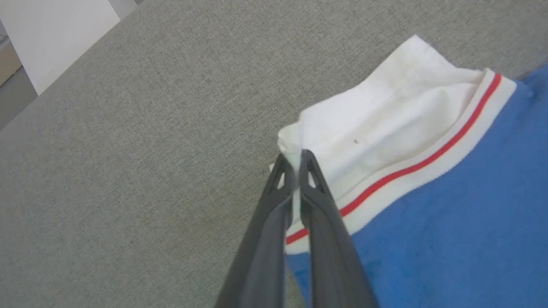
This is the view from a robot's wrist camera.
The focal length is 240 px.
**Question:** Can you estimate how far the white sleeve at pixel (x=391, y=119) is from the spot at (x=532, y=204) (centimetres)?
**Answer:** about 10.3 cm

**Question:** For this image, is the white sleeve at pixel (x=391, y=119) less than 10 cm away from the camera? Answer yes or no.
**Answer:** no

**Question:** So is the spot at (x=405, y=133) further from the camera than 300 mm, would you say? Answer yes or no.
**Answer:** no

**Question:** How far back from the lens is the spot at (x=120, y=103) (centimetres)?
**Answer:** about 16.8 cm

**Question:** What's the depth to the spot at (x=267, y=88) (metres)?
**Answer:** about 0.150 m

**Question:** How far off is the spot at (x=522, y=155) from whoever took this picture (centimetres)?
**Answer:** about 13.2 cm

